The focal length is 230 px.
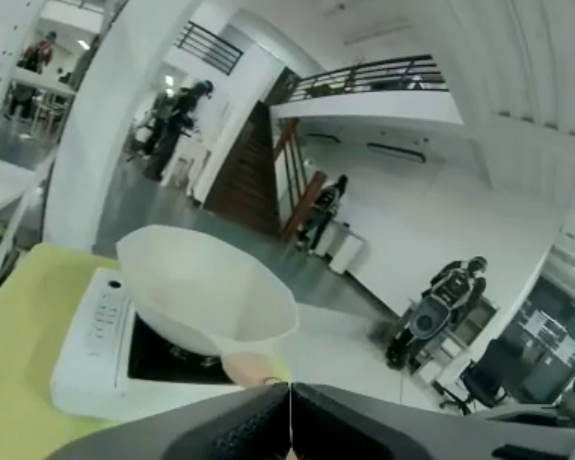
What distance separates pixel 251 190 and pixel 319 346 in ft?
9.444

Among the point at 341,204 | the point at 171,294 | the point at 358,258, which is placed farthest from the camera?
the point at 341,204

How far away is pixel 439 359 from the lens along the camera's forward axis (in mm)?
2080

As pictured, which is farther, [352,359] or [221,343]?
[352,359]

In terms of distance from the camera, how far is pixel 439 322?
72.73 inches

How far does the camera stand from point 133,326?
0.962ft

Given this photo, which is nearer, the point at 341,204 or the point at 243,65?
the point at 341,204

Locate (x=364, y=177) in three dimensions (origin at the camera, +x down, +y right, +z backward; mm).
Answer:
(-1032, 1455, -4269)

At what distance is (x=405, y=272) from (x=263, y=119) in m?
5.039

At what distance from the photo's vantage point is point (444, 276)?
2045 millimetres

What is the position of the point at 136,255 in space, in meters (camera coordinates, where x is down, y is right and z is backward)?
(0.034, -0.236, -0.319)

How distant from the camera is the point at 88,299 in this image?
285mm

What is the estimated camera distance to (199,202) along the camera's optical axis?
3.030 meters

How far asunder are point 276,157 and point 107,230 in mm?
4073

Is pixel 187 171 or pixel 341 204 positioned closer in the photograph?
pixel 187 171

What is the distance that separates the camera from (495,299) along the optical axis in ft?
6.867

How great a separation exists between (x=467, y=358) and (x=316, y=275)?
2147 millimetres

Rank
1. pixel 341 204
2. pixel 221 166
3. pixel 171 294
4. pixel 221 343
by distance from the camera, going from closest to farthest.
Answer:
pixel 221 343, pixel 171 294, pixel 221 166, pixel 341 204

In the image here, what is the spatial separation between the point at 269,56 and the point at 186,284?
747.6 centimetres

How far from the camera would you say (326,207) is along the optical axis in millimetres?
4030

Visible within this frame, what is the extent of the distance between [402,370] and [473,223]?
214.5 cm

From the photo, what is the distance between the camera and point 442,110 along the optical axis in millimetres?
2215

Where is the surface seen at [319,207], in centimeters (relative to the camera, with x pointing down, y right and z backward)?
(-40.4, 55.4, -402.7)
